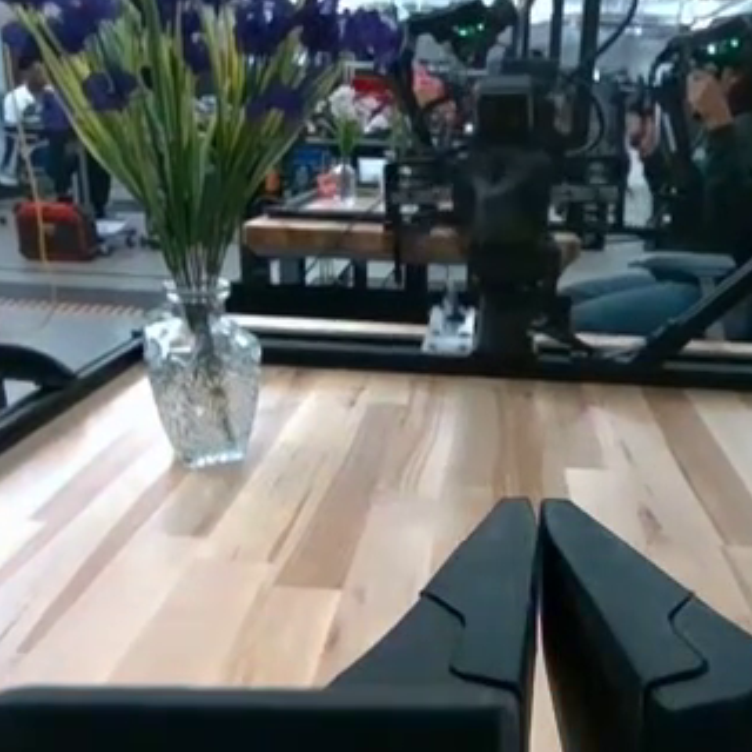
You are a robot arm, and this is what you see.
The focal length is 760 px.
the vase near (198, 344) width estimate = 0.074 m
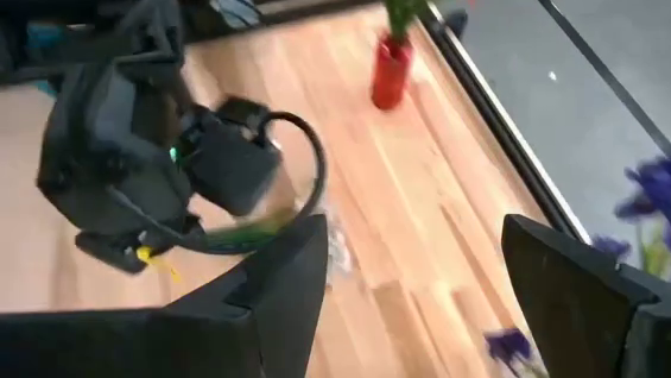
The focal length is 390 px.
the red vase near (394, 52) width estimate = 0.048 m
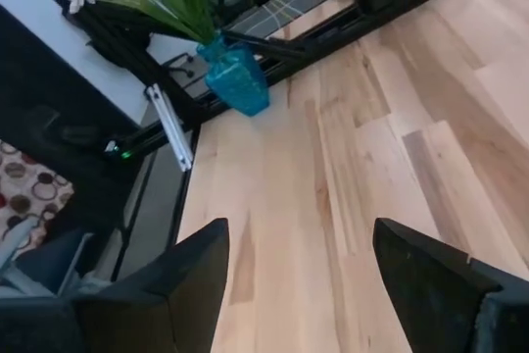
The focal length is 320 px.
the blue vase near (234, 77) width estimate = 0.081 m
